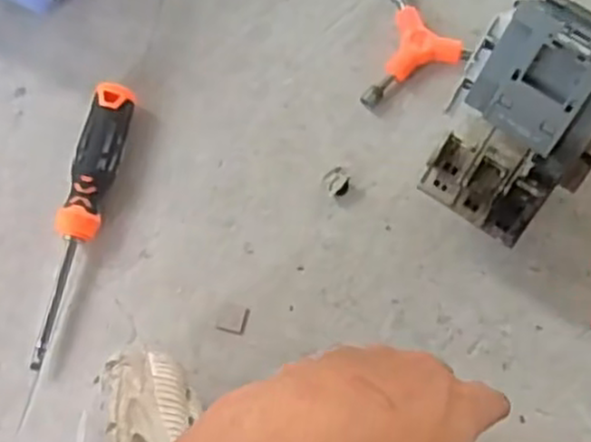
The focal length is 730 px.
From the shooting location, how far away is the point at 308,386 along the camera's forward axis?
24.7 centimetres

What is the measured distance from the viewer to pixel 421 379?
27.7cm

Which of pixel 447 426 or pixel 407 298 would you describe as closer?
pixel 447 426

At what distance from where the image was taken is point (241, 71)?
0.55m

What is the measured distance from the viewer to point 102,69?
553 millimetres

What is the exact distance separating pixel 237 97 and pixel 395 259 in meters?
0.17

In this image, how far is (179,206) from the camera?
52.1 centimetres

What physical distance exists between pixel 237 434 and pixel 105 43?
15.78 inches

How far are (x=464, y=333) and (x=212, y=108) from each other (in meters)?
0.24

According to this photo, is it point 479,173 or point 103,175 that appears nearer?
point 479,173

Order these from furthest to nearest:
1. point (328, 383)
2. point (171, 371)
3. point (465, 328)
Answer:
point (465, 328) > point (171, 371) > point (328, 383)

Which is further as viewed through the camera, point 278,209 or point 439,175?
point 278,209

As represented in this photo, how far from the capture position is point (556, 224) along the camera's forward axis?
19.81 inches

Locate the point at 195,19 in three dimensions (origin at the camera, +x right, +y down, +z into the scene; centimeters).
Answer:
(-7.5, -15.3, 56.2)

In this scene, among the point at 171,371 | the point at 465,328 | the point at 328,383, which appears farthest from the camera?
the point at 465,328

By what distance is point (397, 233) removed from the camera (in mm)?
508

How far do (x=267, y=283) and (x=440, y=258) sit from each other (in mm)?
121

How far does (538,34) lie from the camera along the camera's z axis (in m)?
0.37

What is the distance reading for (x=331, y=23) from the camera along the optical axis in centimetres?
55.8

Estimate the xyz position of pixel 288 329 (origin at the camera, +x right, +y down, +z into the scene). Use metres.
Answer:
(-0.004, 0.074, 0.496)

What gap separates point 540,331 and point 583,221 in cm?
8.5

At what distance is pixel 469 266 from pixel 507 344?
0.192ft

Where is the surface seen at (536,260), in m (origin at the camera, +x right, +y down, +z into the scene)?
(0.167, 0.027, 0.496)
